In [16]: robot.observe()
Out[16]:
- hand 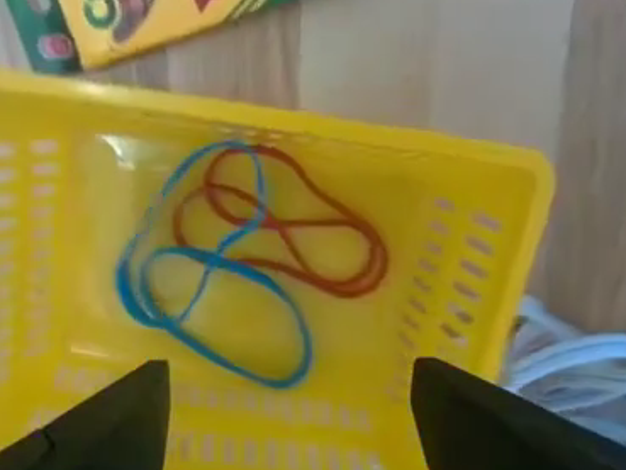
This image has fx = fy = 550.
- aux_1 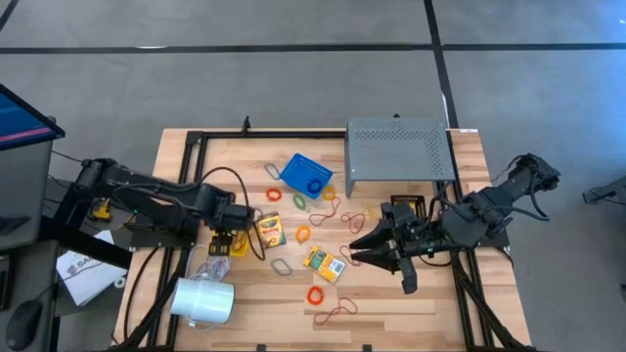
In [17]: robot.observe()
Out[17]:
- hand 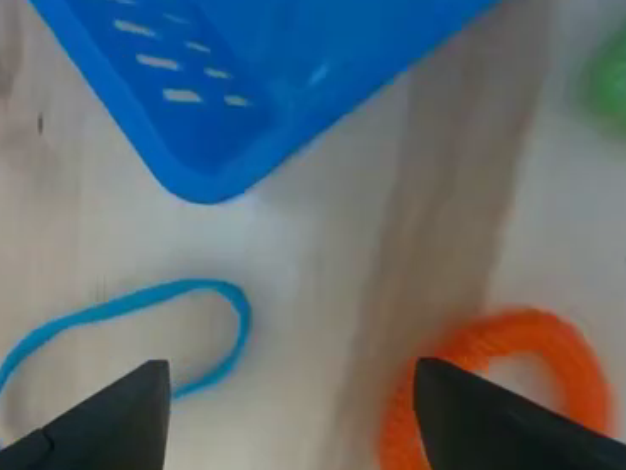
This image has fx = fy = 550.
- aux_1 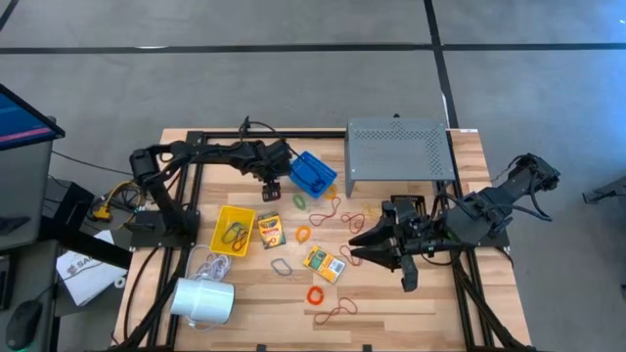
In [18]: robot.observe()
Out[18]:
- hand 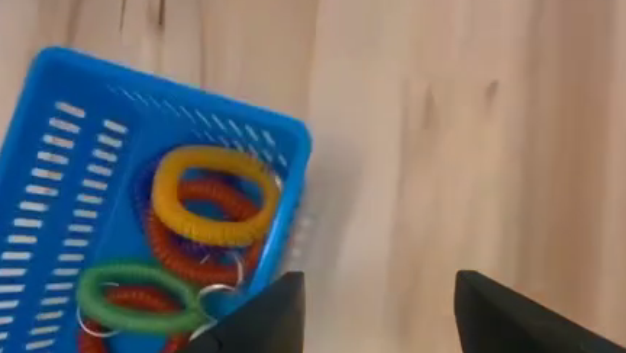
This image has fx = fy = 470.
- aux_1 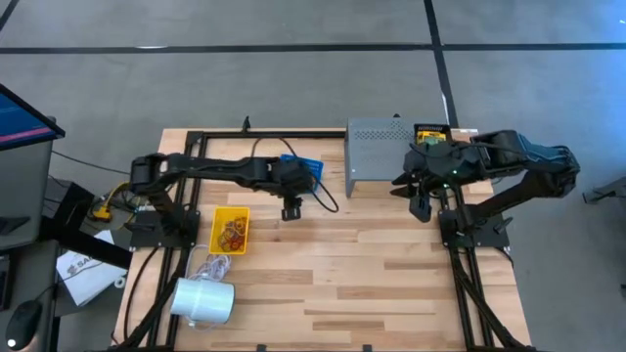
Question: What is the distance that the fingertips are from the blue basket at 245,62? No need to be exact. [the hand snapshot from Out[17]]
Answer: 74 millimeters

